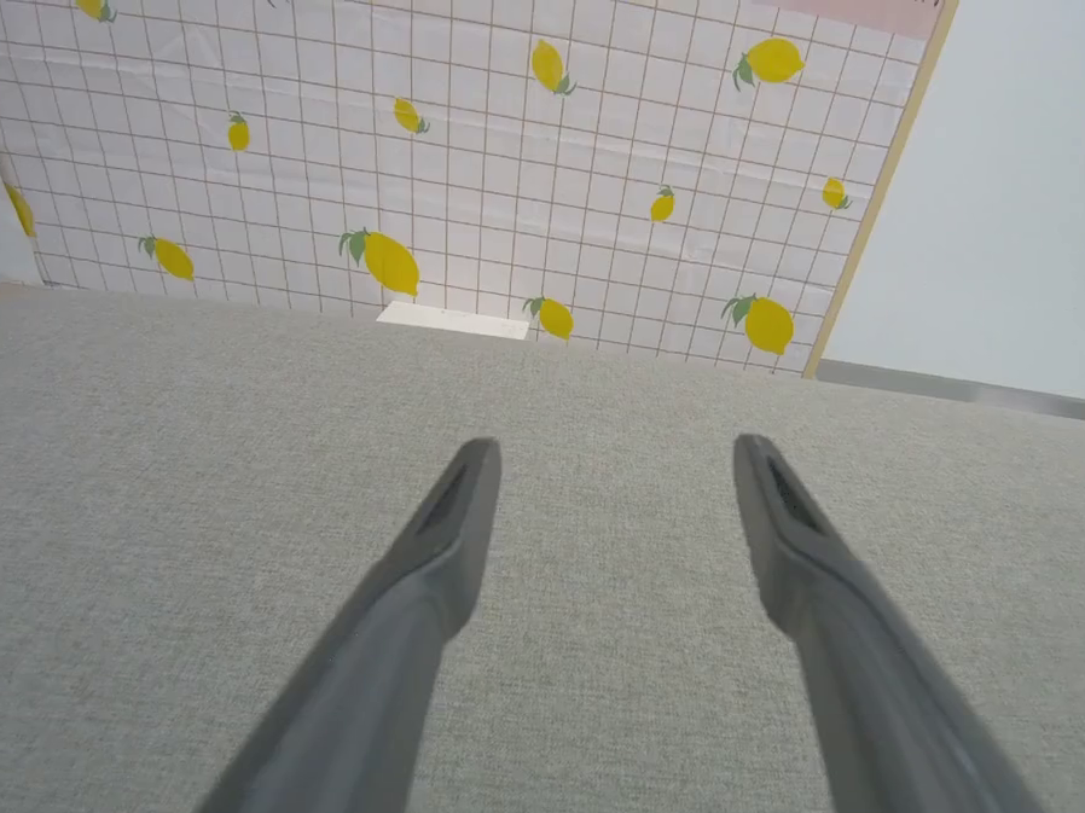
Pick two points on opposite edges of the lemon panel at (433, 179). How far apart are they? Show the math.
Physical span ≈ 127.6 cm
Edge pixels: (3, 171), (883, 189)
Span in the image = sqrt((883 - 3)^2 + (189 - 171)^2) = 880 px
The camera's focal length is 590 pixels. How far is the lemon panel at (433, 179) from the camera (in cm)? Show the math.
Depth = focal length * physical span / span in the image = 590 * 127.6 / 880 = 85.5 cm
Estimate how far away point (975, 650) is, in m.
0.236
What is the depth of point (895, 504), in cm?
31.0
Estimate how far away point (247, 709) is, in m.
0.177
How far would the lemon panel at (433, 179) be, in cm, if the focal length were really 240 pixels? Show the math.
Depth = focal length * physical span / span in the image = 240 * 127.6 / 880 = 34.8 cm
